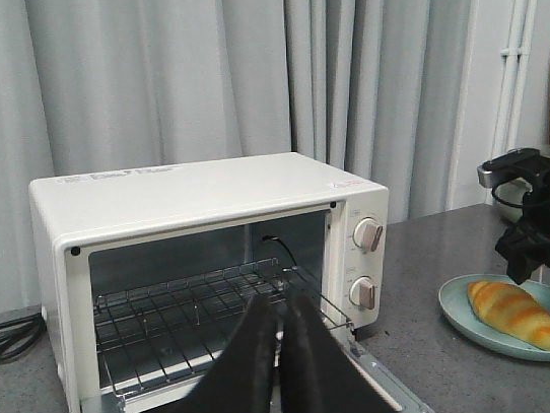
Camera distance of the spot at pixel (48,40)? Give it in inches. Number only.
25.7
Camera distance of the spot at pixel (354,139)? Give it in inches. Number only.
37.0
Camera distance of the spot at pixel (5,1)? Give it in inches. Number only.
22.8
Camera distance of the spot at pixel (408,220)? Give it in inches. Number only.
41.5
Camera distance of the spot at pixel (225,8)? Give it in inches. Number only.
29.8
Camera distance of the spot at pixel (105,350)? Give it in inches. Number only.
21.6
